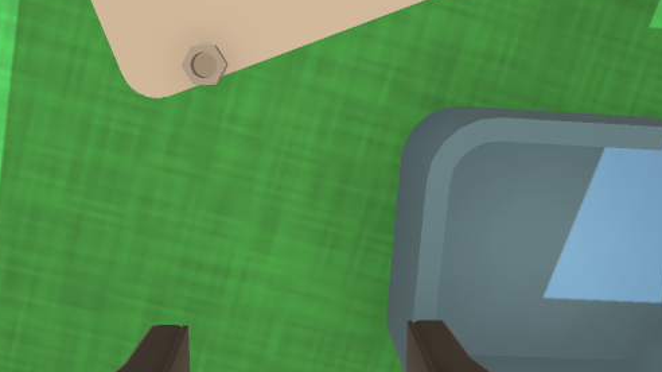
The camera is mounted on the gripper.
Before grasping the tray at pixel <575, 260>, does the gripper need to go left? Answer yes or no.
No.

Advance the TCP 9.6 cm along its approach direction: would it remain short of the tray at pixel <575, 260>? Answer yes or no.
No.

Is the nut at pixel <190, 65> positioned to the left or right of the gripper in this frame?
Left.

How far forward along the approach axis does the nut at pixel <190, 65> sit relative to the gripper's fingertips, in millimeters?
30 mm.

